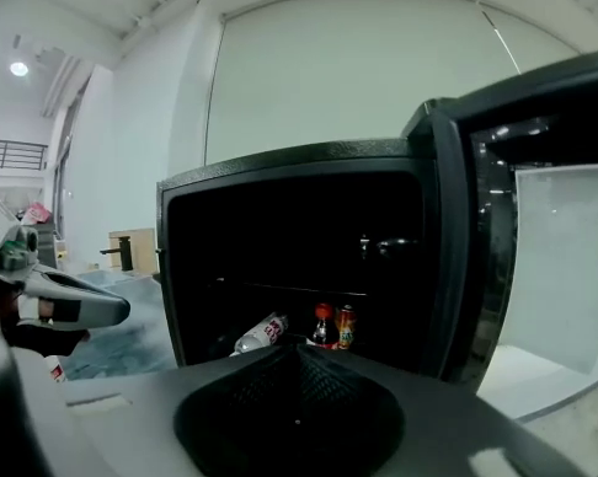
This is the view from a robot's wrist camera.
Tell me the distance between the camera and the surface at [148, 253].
Approximately 768 mm.
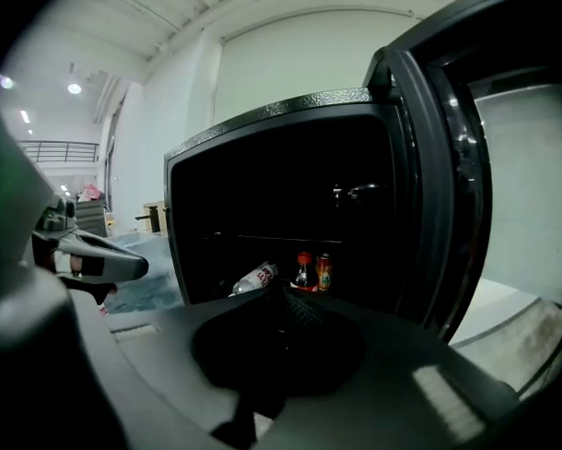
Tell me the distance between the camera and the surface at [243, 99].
Approximately 693 mm.
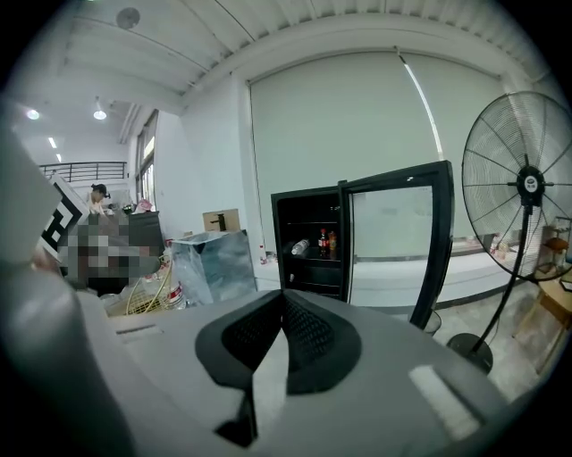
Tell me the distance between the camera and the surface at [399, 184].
Approximately 282 mm.
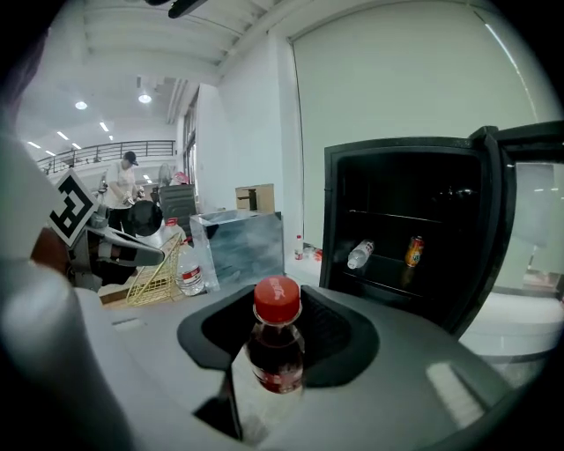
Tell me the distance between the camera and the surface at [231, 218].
Approximately 1118 mm.
